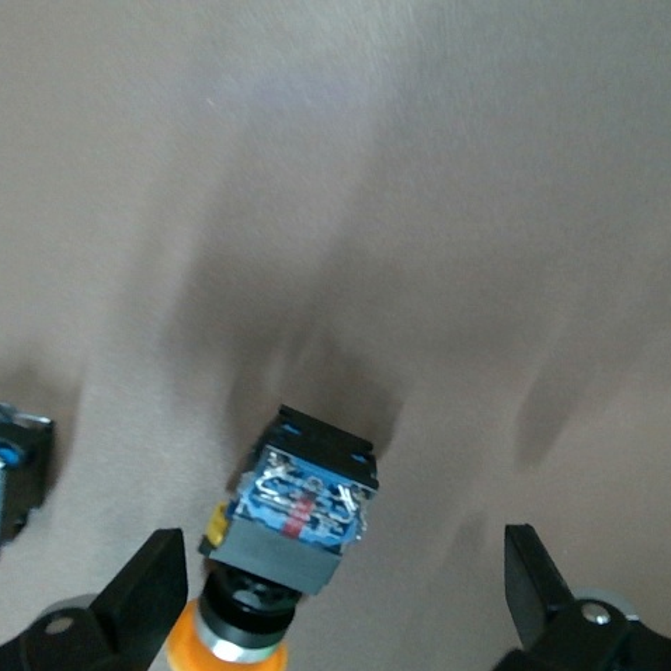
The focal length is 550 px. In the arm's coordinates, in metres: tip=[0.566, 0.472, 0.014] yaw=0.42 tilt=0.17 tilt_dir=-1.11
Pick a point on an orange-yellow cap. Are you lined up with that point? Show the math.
Orange-yellow cap: pixel (178, 653)
Spot straight below the gripper: (345, 536)
Error right in the image ≈ -0.048 m
Error up in the image ≈ -0.028 m
Image right, in the arm's axes = (cos(yaw), sin(yaw)) = (cos(0.42), sin(0.42)) = (0.913, 0.408)
Image up, in the arm's axes = (-sin(yaw), cos(yaw)) = (-0.408, 0.913)
Move = error right * image right + error up * image up = -0.048 * (0.913, 0.408) + (-0.028) * (-0.408, 0.913) = (-0.032, -0.045) m
Target = tip + move = (0.566, 0.472) + (-0.032, -0.045) = (0.534, 0.427) m
Length of the move = sqrt((-0.032)^2 + (-0.045)^2) = 0.055 m
Lined up (within 0.02 m)? 0.055 >= 0.02, so no
